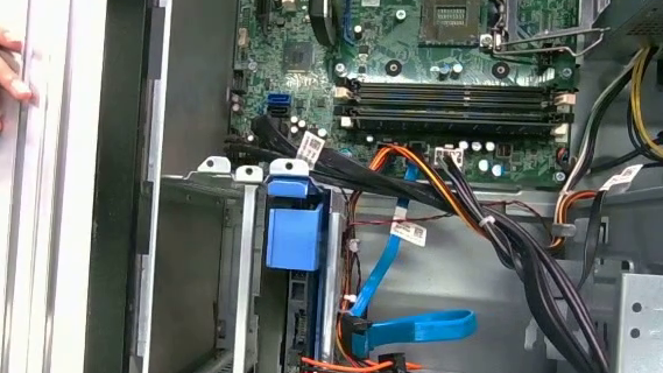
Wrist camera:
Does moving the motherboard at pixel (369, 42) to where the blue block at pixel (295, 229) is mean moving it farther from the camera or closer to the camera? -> closer
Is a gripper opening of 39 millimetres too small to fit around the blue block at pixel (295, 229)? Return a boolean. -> false
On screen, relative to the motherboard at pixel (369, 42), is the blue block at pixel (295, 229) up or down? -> down
